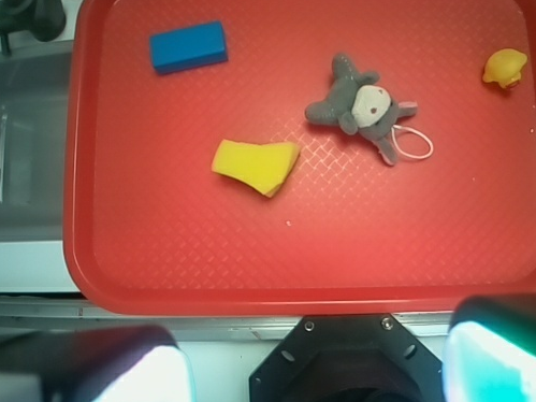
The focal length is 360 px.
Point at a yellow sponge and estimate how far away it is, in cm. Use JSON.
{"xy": [255, 164], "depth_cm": 28.1}
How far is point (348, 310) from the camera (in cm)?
27.8
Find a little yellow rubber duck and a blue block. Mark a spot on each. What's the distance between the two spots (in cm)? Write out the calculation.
Little yellow rubber duck: at (506, 66), depth ≈ 27.8 cm
Blue block: at (187, 45), depth ≈ 28.8 cm
Difference in the image plane ≈ 26.3 cm
Depth difference = 28.8 - 27.8 = 1.0 cm
Total distance = √(difference in the image plane² + depth difference²) = √(26.3² + 1.0²) = 26.3 cm
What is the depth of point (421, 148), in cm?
29.3
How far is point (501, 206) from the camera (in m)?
0.29
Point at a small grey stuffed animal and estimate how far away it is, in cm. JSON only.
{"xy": [359, 105], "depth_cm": 27.5}
